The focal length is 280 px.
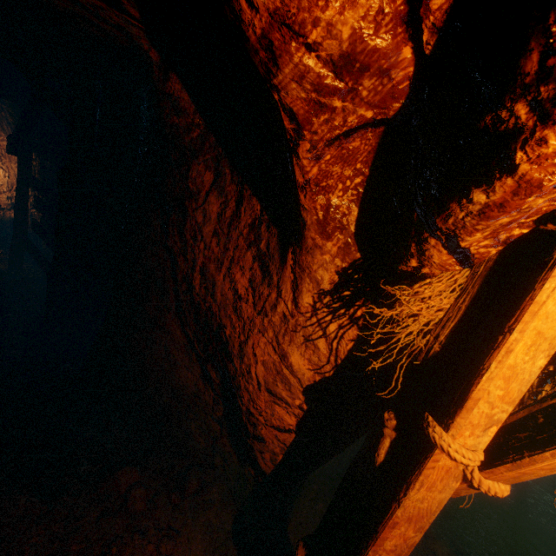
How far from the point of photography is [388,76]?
117cm

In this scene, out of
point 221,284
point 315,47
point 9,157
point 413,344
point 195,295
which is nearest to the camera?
point 315,47

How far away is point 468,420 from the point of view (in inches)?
47.6

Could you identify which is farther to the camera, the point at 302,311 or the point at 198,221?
the point at 198,221

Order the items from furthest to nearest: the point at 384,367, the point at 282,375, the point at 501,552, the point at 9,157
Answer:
1. the point at 9,157
2. the point at 501,552
3. the point at 282,375
4. the point at 384,367

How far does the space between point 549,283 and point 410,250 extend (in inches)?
21.6

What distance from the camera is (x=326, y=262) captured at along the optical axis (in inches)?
81.6

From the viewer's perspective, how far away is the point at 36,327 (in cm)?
490

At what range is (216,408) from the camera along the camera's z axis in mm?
3580

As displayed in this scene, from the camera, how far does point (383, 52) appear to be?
3.47 feet

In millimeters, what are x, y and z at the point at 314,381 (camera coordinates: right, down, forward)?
(316, 910, 2438)

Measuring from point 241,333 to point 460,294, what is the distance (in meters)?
1.96

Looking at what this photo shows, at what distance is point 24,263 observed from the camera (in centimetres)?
709

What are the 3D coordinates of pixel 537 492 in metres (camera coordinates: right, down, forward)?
(5.23, 4.32, 5.61)

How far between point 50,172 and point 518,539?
10.8 meters

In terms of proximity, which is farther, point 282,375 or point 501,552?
point 501,552

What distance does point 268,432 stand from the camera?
2.77 m

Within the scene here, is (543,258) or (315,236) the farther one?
(315,236)

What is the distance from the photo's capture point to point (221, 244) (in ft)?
9.73

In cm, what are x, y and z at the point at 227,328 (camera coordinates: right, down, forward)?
(-54, 54, 296)

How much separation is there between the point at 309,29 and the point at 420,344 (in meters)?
1.48

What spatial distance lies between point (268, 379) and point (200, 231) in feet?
5.68

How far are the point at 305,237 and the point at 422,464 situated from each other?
1.47m
